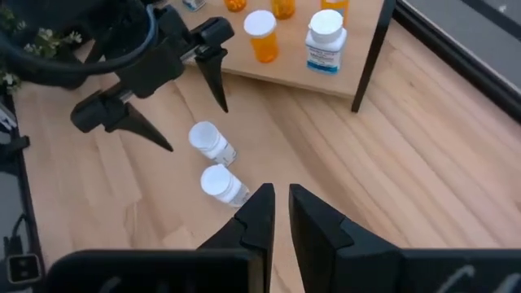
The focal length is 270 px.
**How far forward of the tool tip is the white bottle at pixel [326, 37], along the tool axis?**
About 25.8cm

**Which direction along the image's vertical axis must the gripper shift to point at the white bottle at pixel [326, 37]?**
Up

**Relative to where the hand is now, is the white bottle at pixel [326, 37] left or right?**
Right

**Which side of the fingers is the white cap at pixel [259, 21] on, and how far over?**
Left: 0.9cm

**Report the distance the white cap at pixel [259, 21] lies ahead of the fingertips along the gripper's heading.**
About 31.3cm

